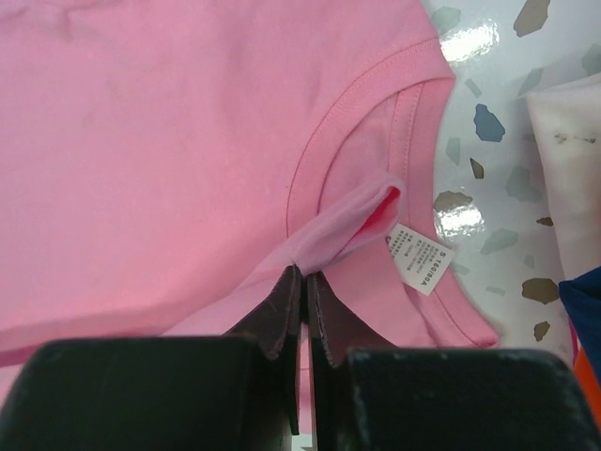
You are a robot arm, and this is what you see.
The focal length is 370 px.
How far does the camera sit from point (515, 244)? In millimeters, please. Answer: 206 mm
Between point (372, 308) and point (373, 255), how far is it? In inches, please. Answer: 1.5 in
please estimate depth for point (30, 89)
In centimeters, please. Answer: 24.4 cm
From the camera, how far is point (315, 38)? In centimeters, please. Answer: 19.7 cm
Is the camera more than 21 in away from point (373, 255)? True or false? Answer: false
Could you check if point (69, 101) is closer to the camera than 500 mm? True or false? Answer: true
